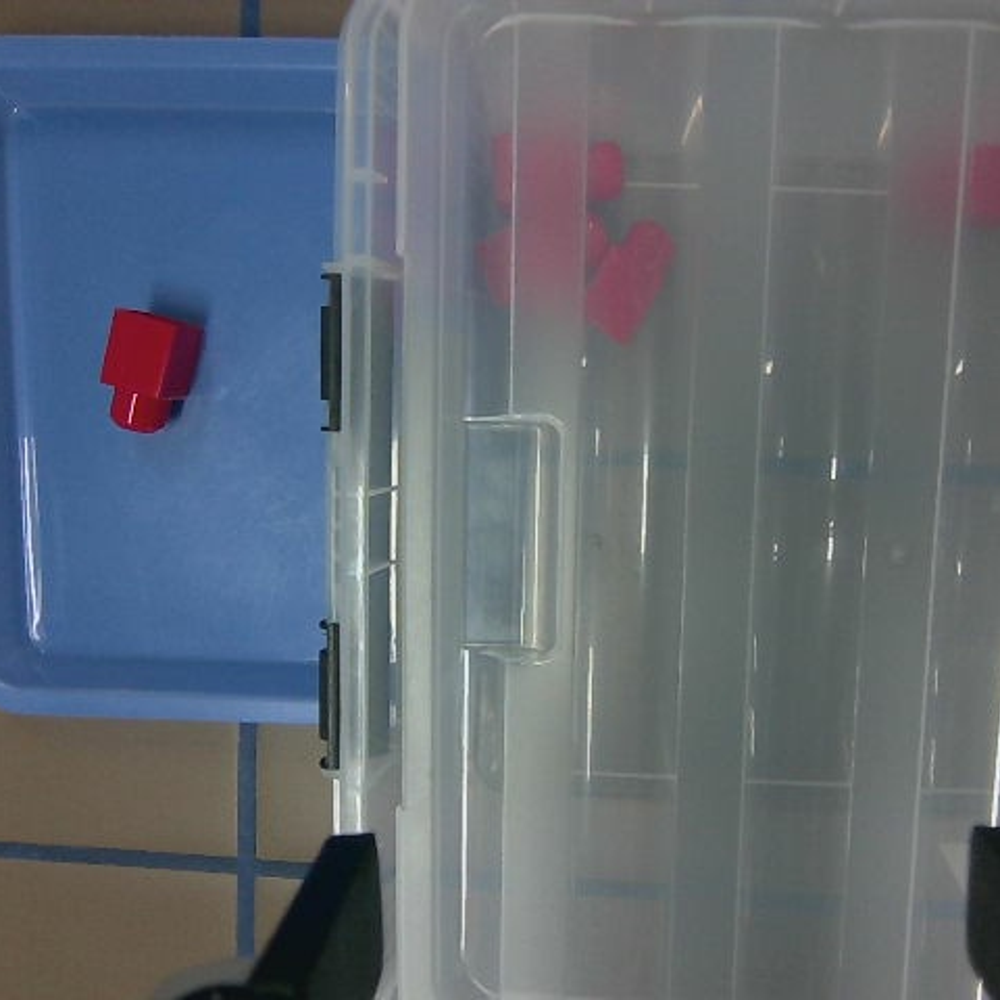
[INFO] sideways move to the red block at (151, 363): 9.0in to the left
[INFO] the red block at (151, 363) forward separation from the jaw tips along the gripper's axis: 12.5in
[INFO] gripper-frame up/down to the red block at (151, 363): 3.5in up
